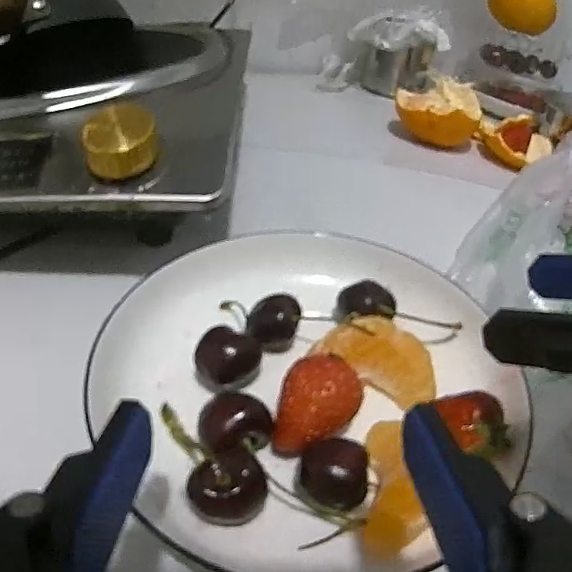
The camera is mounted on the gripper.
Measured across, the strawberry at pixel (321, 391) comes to 3.0 cm.
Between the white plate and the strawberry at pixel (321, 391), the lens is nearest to the strawberry.
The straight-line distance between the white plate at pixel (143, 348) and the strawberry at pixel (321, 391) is 8.6 cm.
